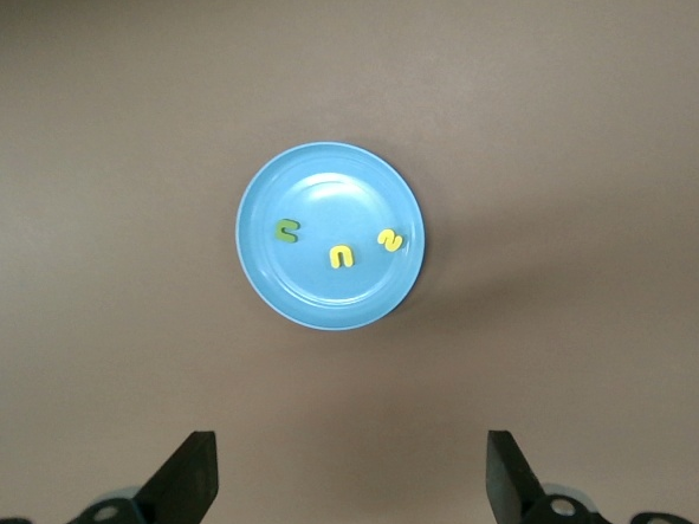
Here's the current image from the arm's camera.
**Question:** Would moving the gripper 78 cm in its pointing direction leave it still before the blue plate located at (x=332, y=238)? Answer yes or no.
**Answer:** No

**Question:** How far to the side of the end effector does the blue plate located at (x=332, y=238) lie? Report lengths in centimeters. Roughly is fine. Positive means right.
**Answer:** -4

